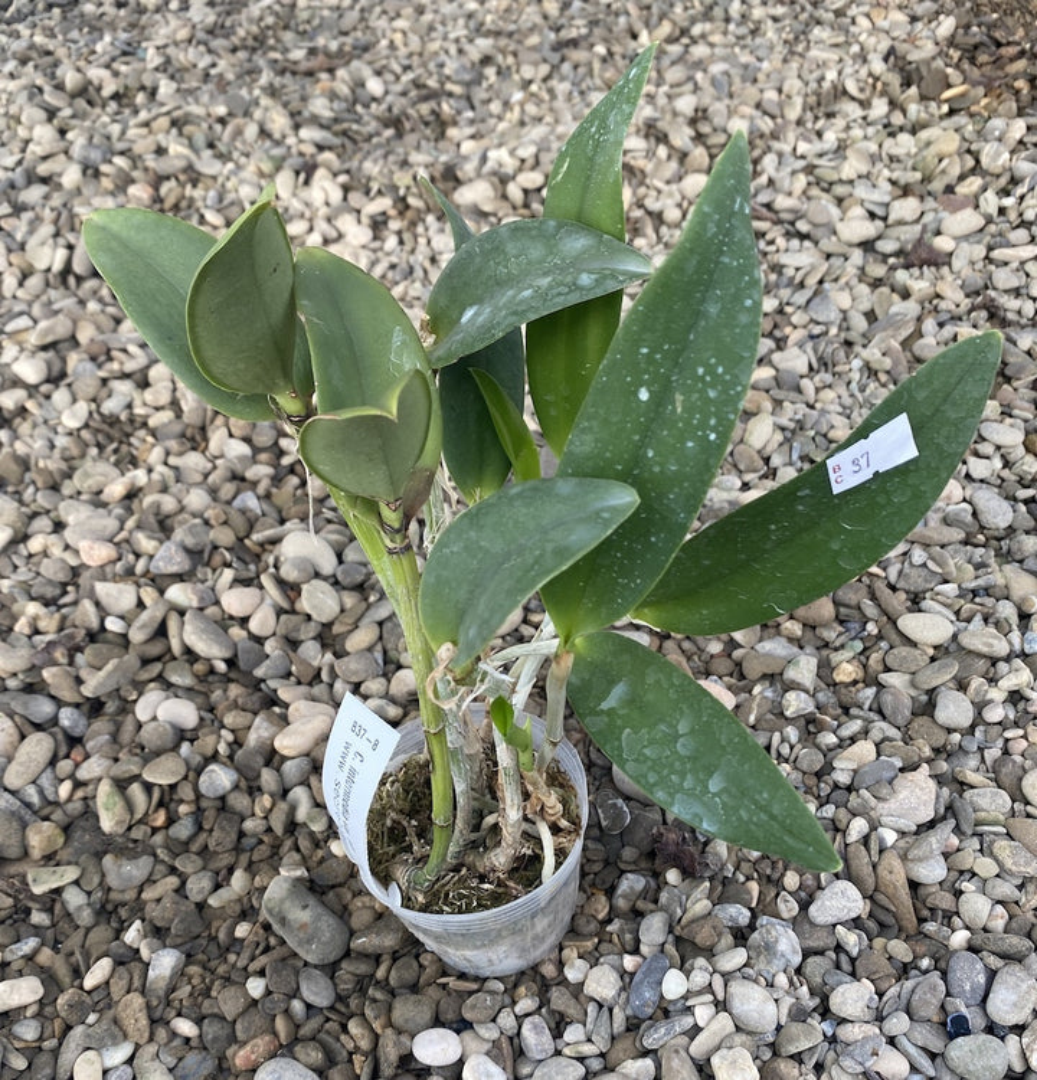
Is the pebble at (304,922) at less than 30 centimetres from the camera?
no
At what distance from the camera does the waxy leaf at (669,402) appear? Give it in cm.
56.5
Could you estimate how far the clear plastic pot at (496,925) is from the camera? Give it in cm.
69.8
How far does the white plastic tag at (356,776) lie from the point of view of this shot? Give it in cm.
63.5
